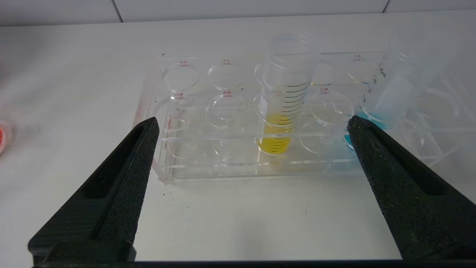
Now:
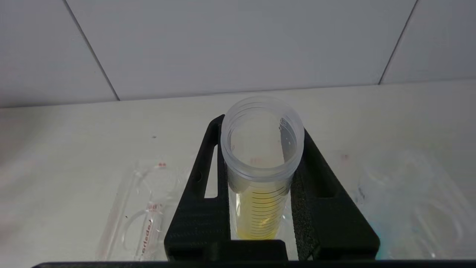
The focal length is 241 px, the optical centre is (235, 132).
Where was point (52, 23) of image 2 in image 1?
out of view
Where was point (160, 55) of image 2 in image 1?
out of view
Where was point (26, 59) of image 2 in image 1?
out of view
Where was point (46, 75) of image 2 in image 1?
out of view
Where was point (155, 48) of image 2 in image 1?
out of view
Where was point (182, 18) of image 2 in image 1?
out of view
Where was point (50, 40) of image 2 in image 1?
out of view
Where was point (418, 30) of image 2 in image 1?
out of view
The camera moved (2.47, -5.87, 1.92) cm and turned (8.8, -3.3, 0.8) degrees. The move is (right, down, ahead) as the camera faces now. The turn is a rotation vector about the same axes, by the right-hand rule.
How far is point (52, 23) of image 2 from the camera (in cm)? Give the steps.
Match in image 1: out of view, so can't triangulate
Depth ≈ 28.9 cm
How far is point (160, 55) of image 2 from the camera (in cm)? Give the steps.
Match in image 1: out of view, so can't triangulate
Depth ≈ 32.3 cm
